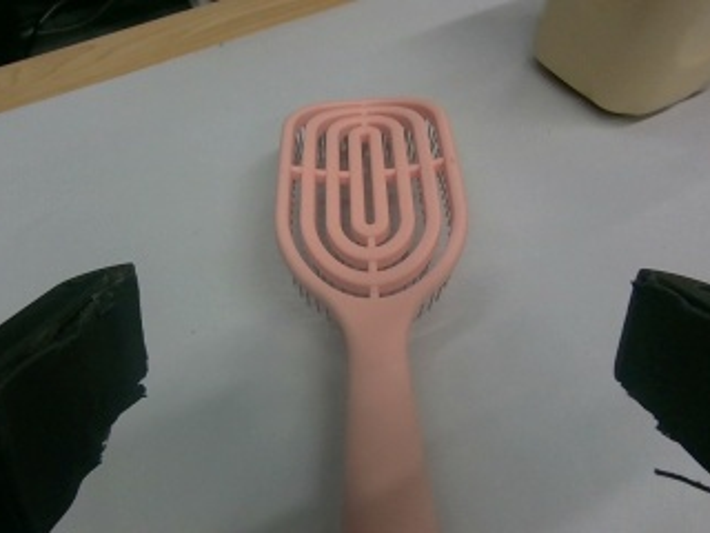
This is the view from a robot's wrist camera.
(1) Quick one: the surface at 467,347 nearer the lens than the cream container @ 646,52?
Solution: yes
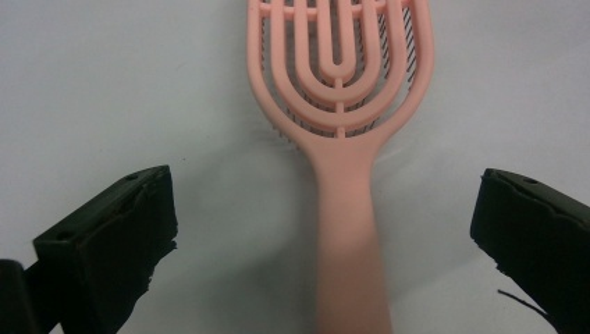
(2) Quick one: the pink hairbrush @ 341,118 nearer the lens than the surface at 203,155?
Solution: yes
